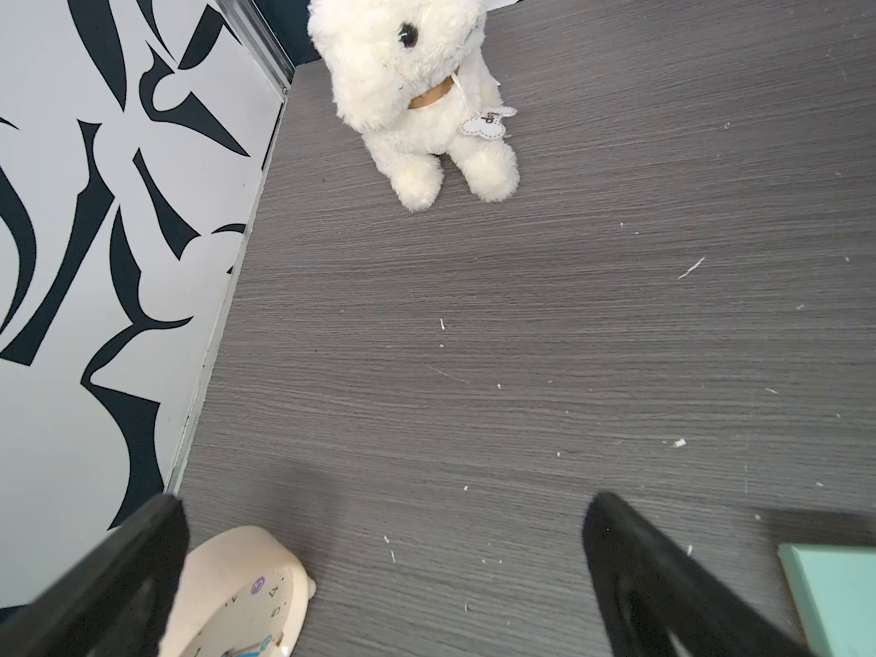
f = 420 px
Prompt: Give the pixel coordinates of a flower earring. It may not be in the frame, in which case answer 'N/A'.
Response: N/A

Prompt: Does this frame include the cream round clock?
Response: yes

